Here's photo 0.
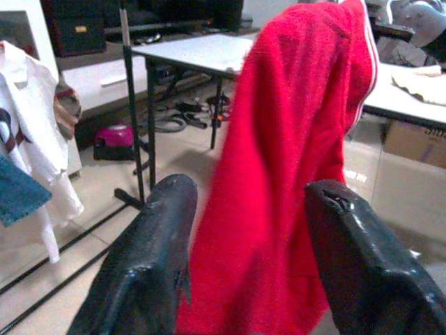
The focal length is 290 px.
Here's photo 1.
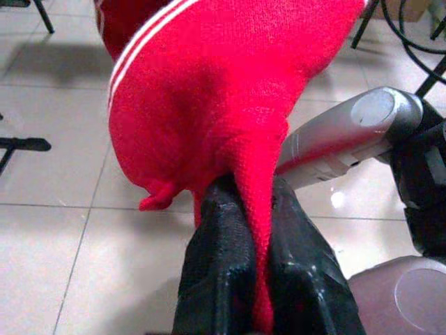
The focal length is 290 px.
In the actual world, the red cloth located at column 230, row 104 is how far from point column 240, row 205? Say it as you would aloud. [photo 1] Three centimetres.
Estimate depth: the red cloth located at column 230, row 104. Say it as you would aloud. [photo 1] Eight centimetres.
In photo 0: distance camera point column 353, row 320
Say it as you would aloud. Seven centimetres.
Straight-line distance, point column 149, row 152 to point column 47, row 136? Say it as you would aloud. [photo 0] Sixty centimetres.
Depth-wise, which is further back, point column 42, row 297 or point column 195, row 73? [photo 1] Point column 42, row 297.
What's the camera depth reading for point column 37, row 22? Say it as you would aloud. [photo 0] One hundred four centimetres.
